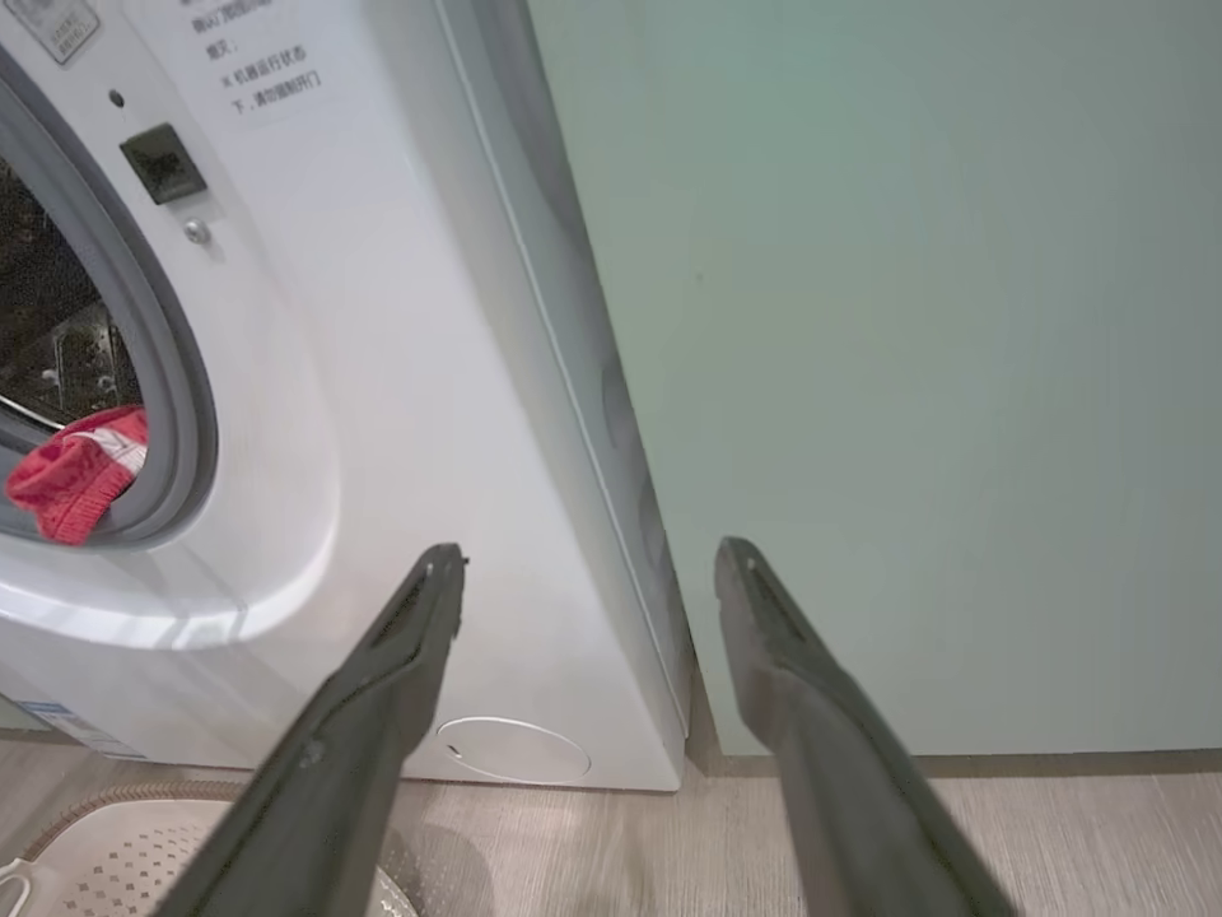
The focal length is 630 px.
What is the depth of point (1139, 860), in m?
0.38
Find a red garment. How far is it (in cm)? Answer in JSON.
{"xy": [71, 475], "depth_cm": 33.6}
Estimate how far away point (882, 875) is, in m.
0.06
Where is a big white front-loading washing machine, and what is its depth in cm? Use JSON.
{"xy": [281, 263], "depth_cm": 20.5}
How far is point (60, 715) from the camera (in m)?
0.56
